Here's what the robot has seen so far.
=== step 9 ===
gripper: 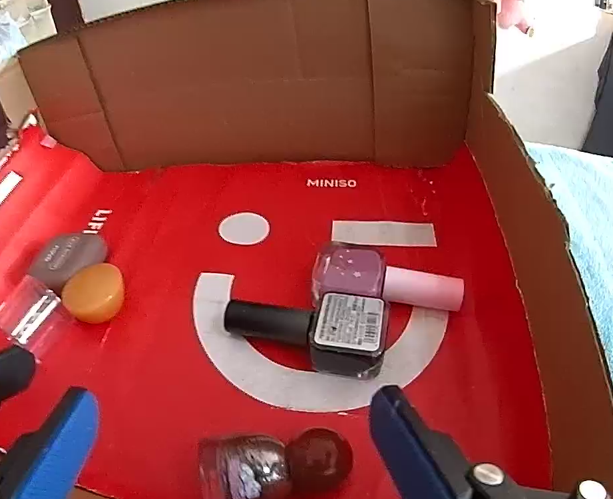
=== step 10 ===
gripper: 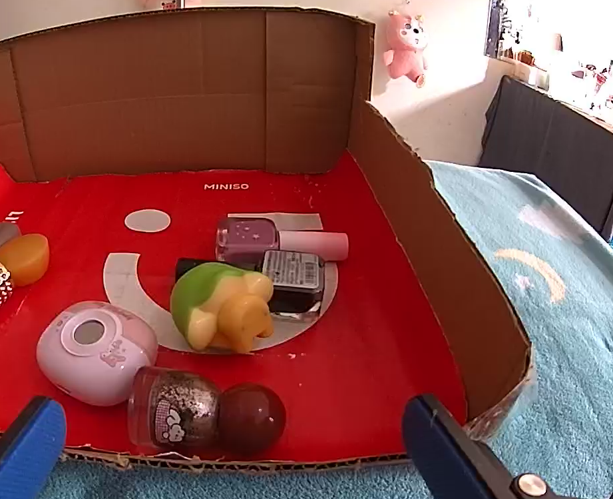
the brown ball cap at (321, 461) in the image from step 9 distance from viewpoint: 12.9 cm
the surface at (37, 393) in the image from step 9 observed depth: 17.0 cm
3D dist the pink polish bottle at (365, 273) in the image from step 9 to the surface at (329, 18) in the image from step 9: 16.3 cm
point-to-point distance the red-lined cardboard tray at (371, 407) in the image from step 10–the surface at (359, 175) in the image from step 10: 18.4 cm
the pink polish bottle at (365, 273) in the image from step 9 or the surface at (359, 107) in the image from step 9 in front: the pink polish bottle at (365, 273) in the image from step 9
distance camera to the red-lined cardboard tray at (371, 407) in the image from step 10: 16.3 cm
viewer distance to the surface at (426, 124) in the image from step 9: 27.4 cm
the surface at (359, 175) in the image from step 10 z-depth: 30.1 cm
